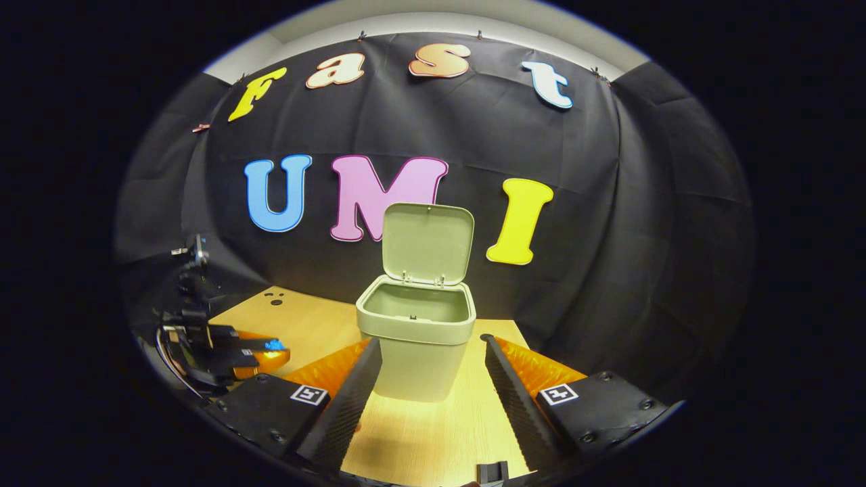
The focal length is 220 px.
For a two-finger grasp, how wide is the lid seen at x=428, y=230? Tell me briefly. The real-world width of the lid seen at x=428, y=230 is close to 19 centimeters.
